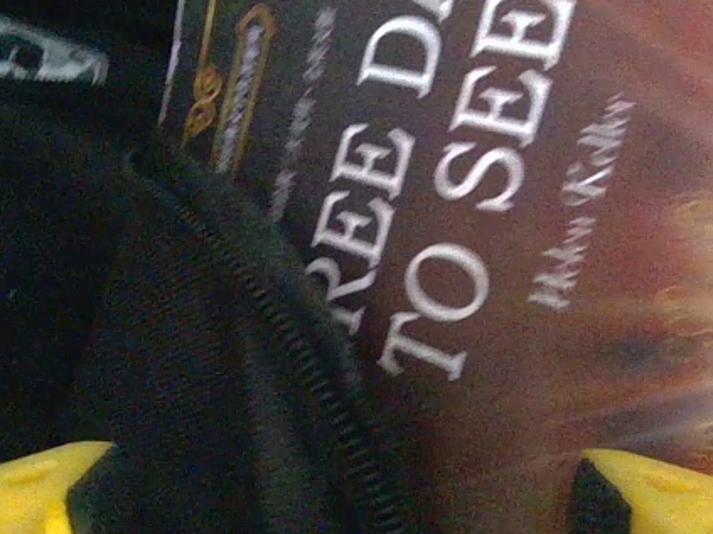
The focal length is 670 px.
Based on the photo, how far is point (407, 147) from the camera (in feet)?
0.351

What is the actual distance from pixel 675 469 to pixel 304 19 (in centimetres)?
9.0

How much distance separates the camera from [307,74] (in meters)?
0.116

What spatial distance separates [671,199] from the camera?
0.089 metres

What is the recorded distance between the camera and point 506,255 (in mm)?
100

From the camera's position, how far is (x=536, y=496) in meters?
0.103

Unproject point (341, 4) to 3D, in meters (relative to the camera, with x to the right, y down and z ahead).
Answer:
(-0.003, -0.045, 0.111)

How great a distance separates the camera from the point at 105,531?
0.090 m

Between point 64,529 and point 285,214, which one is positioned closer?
point 64,529

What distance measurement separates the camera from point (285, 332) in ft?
0.351

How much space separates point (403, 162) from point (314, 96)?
2.1cm

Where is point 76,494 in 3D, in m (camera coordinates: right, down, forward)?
(-0.034, 0.028, 0.081)

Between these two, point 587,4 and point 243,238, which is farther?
point 243,238

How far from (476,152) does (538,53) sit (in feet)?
0.055

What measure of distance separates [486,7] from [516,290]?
43mm

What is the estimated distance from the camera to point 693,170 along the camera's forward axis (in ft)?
0.287

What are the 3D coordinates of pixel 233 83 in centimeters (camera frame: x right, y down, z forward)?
(-2.4, -3.5, 12.5)

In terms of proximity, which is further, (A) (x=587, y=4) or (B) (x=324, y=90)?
(B) (x=324, y=90)

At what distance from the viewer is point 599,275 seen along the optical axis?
95 mm

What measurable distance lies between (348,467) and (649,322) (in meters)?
0.049

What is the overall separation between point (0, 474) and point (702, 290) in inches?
3.64
